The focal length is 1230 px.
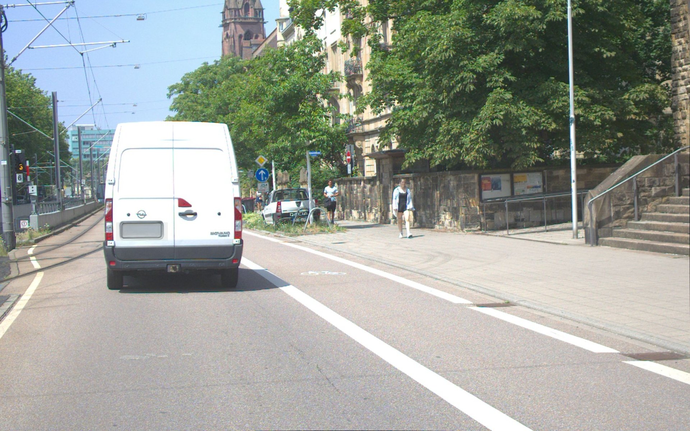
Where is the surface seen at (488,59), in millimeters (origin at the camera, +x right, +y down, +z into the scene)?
(3893, -4020, 32939)

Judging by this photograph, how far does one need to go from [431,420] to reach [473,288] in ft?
32.2

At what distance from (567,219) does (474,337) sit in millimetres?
21439

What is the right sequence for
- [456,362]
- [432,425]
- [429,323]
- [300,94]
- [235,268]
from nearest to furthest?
[432,425] < [456,362] < [429,323] < [235,268] < [300,94]

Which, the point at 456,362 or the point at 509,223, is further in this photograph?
the point at 509,223

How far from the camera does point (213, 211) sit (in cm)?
1748

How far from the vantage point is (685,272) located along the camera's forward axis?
18101mm

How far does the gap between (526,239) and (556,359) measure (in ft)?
56.5

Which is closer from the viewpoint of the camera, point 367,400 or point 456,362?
point 367,400

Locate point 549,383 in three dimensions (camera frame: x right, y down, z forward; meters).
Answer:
(1.59, 1.32, 9.48)

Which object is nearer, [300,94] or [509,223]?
[509,223]

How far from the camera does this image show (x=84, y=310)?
15.0m

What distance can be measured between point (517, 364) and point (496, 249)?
47.1 ft

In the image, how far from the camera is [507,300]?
1613cm

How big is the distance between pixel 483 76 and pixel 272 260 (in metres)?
11.2

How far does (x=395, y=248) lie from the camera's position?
88.4ft

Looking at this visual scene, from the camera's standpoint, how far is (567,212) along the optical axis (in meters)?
34.8

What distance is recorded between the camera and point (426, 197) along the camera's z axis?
132 feet

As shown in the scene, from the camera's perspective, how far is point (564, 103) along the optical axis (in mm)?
32569

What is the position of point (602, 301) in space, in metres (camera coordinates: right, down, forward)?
(3.18, 1.10, 15.07)

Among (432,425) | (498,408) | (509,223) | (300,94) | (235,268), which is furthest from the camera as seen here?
(300,94)

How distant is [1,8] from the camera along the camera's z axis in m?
36.3

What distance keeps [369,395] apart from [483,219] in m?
25.6
